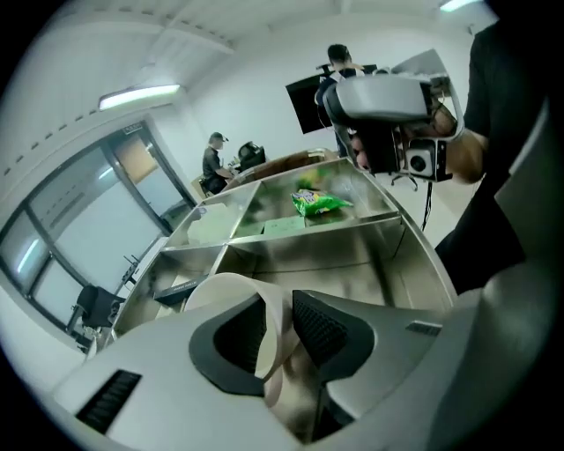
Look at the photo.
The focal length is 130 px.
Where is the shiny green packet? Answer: The shiny green packet is in a compartment of the metal tray.
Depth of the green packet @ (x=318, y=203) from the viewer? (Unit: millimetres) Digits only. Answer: 253
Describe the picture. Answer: A gripper holds a pale, curved object over a divided metal container, with people and office furniture in a white room behind it.
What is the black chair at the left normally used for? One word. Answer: Sitting
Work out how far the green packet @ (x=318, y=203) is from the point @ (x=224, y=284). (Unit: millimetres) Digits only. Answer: 212
